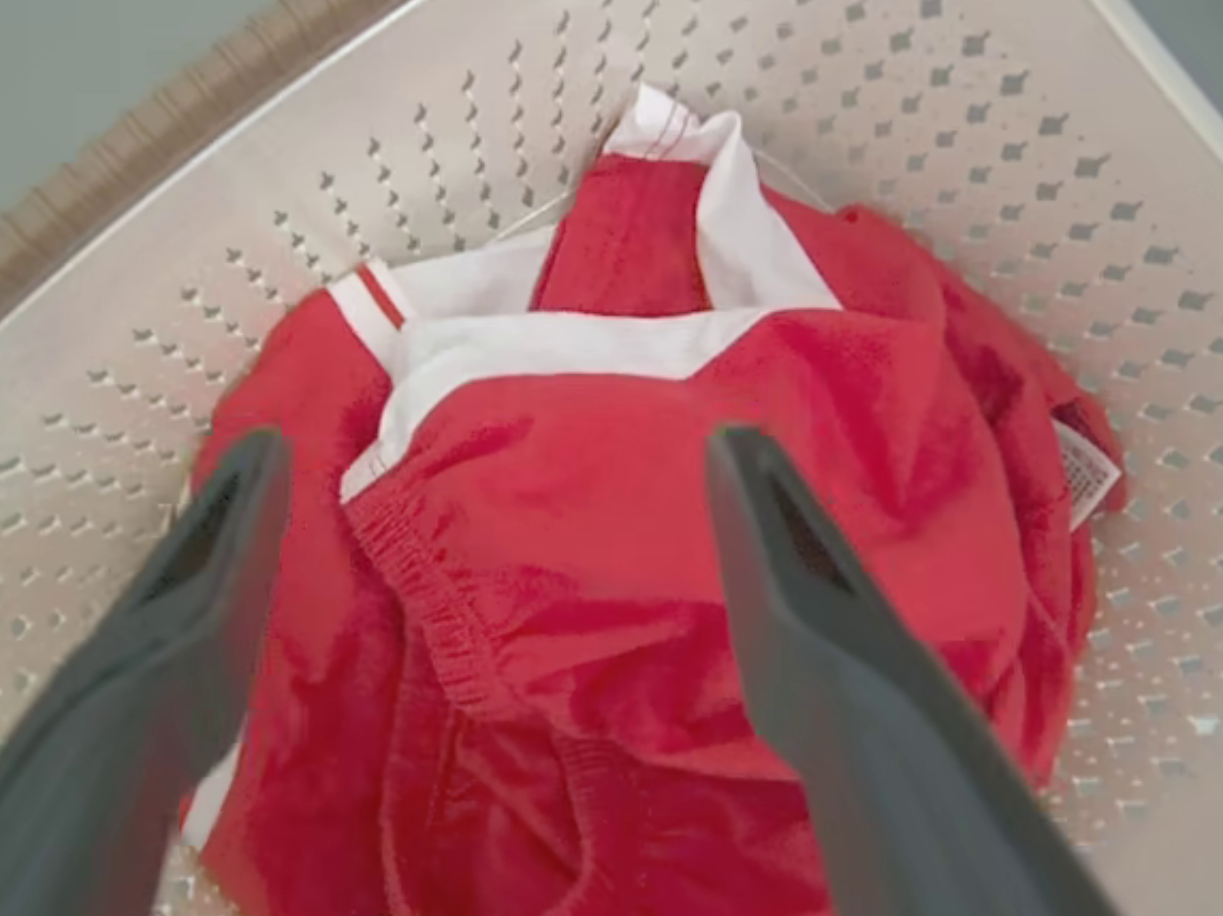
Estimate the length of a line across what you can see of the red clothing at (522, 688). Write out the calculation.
Actual size ~ 21.4 cm
Edges: (241, 906), (1002, 317)
Size in pixels = sqrt((1002 - 241)**2 + (906 - 317)**2) = 962 px
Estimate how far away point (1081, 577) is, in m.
0.24
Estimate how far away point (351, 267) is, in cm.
23.7
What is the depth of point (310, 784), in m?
0.22
